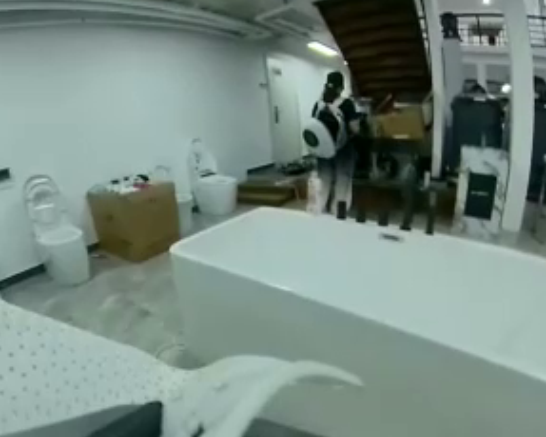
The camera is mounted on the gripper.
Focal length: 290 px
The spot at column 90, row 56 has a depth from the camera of 2.42 metres.
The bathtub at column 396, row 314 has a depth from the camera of 0.76 metres.
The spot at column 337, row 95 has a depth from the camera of 2.52 metres.
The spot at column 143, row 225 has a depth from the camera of 2.36 metres.
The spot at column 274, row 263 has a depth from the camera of 1.06 metres.
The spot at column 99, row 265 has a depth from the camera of 2.33 metres.
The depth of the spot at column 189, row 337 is 1.25 metres.
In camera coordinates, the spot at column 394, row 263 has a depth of 1.05 metres.
